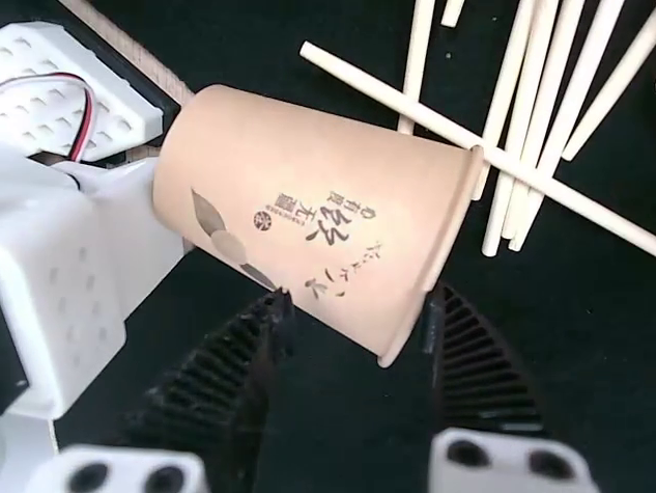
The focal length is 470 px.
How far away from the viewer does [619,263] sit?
184mm

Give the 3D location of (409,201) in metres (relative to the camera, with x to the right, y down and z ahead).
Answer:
(0.023, -0.013, 0.135)

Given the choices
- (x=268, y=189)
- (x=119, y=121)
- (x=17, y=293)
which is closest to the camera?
(x=17, y=293)

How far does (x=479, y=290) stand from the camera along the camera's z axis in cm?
20.2

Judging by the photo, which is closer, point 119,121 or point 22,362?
point 22,362

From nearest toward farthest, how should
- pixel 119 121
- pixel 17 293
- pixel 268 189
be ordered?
pixel 17 293, pixel 268 189, pixel 119 121

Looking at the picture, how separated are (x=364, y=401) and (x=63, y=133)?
0.199m

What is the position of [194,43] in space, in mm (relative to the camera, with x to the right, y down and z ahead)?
(-54, -82, 189)

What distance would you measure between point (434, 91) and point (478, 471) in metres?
0.136

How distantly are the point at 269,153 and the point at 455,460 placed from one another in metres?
0.108

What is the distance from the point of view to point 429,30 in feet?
0.532

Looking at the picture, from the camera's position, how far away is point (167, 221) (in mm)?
185

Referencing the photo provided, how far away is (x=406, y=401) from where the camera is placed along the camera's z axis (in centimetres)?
24.8

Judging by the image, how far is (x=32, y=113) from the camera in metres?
0.215

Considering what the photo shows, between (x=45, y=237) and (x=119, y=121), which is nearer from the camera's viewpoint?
(x=45, y=237)

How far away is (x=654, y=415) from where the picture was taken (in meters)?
0.215

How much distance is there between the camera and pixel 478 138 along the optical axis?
173 millimetres

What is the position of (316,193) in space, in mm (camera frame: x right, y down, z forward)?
(-4, -16, 145)

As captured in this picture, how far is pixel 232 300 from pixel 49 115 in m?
0.120

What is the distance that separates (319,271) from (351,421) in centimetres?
14.4

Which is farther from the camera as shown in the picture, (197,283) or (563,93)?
(197,283)

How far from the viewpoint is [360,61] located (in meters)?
0.178

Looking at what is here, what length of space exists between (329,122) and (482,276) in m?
0.094
